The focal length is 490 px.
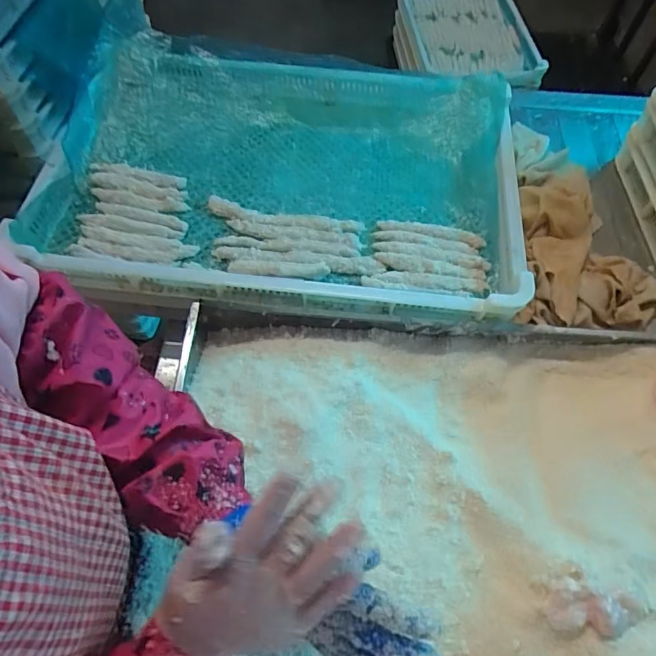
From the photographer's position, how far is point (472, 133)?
69.0 centimetres

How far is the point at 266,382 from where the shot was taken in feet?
1.712

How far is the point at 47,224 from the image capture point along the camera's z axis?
0.596 m

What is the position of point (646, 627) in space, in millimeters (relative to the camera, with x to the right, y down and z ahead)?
(246, 231, 379)

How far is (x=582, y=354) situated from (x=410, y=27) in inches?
83.79

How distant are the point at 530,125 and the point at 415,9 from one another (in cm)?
160.0

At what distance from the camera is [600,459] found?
46.6 cm

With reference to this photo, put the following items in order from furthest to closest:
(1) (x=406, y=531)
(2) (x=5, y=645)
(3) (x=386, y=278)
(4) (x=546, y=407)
1. (3) (x=386, y=278)
2. (4) (x=546, y=407)
3. (1) (x=406, y=531)
4. (2) (x=5, y=645)

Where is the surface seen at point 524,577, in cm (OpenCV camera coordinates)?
(16.5, 21.0, 41.2)

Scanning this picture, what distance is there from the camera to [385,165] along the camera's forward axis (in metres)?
0.695

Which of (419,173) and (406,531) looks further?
(419,173)

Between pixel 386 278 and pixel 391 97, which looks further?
pixel 391 97

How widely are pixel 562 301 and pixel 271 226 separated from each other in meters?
0.376

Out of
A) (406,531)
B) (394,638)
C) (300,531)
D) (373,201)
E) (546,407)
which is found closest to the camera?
(300,531)

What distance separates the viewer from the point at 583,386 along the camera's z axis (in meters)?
0.539

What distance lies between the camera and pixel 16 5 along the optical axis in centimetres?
82.2

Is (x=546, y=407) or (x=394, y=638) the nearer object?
(x=394, y=638)

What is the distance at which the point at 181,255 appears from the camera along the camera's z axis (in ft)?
1.947

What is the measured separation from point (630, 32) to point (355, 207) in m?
1.991

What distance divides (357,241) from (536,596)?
410mm

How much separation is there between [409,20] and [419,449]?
2284mm

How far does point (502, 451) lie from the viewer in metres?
0.489

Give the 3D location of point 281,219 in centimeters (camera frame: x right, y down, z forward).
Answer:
(-5.8, -13.6, 61.1)
